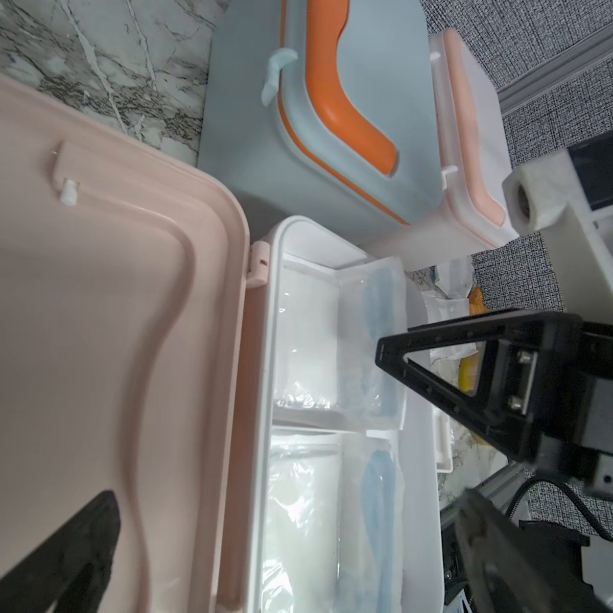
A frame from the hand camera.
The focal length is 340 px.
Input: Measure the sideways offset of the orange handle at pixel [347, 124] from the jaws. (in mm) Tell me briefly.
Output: 39 millimeters right or so.
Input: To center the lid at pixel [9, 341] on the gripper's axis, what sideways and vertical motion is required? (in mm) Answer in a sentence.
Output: It's 99 millimeters left and 22 millimeters up.
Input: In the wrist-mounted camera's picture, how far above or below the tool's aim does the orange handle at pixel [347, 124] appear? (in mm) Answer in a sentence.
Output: Go 89 millimeters up.
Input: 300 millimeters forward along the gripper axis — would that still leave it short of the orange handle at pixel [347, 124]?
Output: no
